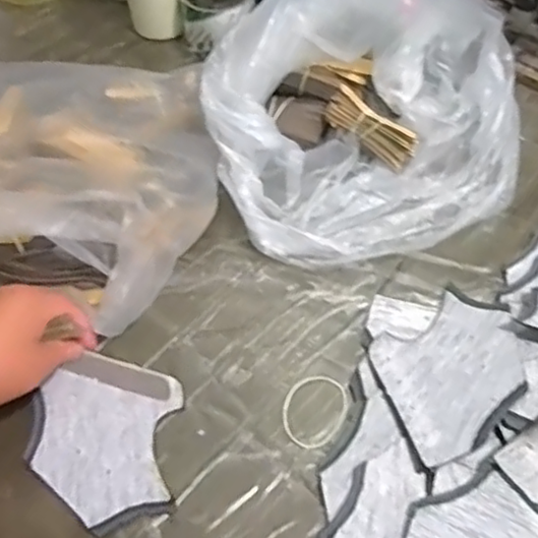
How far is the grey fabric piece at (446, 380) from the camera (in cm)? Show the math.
Edges: (381, 334), (447, 463)
Real span ≈ 10.3 cm
Apparent span = √((447 - 381)² + (463 - 334)²) = 145 px
Focal length ≈ 670 px
Depth = focal length × real span / apparent span = 670 × 10.3 / 145 = 47.6 cm
